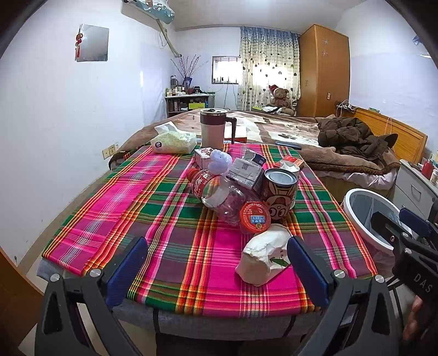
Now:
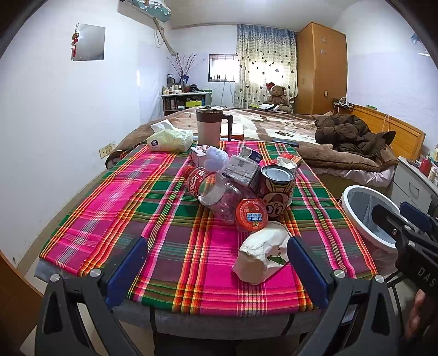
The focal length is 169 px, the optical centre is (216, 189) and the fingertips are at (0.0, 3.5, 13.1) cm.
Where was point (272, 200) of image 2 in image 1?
[275, 203]
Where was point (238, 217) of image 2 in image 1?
[242, 220]
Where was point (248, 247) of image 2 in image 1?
[251, 249]
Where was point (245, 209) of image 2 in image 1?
[249, 211]
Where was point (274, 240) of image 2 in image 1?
[277, 242]
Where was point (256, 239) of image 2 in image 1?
[259, 241]
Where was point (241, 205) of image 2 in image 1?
[245, 207]
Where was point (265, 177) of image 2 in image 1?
[268, 180]
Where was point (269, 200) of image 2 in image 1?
[272, 203]
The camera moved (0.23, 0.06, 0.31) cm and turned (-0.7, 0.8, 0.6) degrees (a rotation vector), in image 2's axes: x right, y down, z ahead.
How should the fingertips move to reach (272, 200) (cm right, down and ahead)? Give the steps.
In image 1: (275, 203)
Lens distortion: small
With the camera's turn undone = (275, 203) rotated by (0.7, -0.8, -0.6) degrees = (272, 200)
Disparity in x = 272 − 272 = 0 px, too small to triangulate
Depth by eye ≈ 22.5 cm
Right of the camera ≈ 7.7 cm
Down from the camera ≈ 1.5 cm
Offset = (right, down, depth) − fingertips = (7.7, 1.5, 22.5) − (0.0, 3.5, 13.1) = (7.7, -2.0, 9.4) cm
Between the fingers? no
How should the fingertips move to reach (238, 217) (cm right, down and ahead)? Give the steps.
In image 1: (242, 220)
Lens distortion: small
With the camera's turn undone = (242, 220) rotated by (0.7, -0.8, -0.6) degrees = (240, 218)
Disparity in x = 240 − 238 = 2 px, too small to triangulate
Depth by eye ≈ 21.1 cm
Right of the camera = (x − centre x) × depth ÷ focal length = (238 − 216) × 21.1 ÷ 169 = 2.7 cm
Down from the camera = (y − centre y) × depth ÷ focal length = (217 − 189) × 21.1 ÷ 169 = 3.5 cm
Offset = (right, down, depth) − fingertips = (2.7, 3.5, 21.1) − (0.0, 3.5, 13.1) = (2.7, 0.0, 8.0) cm
Between the fingers? no
